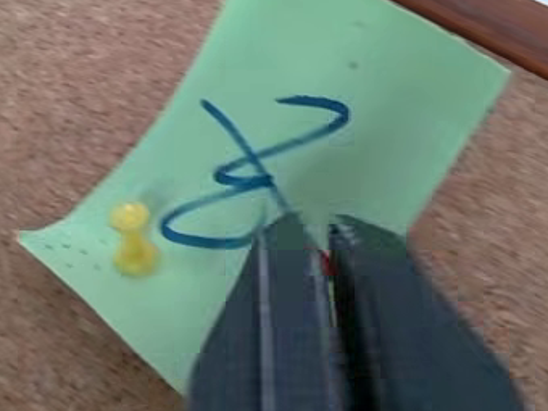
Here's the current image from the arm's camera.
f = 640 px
Input: Which of the spot at pixel [57, 352] or the spot at pixel [103, 97] is the shorter distance from the camera?
Options: the spot at pixel [57, 352] | the spot at pixel [103, 97]
Output: the spot at pixel [57, 352]
Input: Depth of the spot at pixel [518, 12] from the viewer?
Options: 0.157 m | 0.265 m | 0.093 m
Output: 0.157 m
Input: Where along the depth axis is the spot at pixel [118, 242], counting from the camera?
Options: 0.219 m | 0.117 m | 0.410 m | 0.063 m
Output: 0.117 m
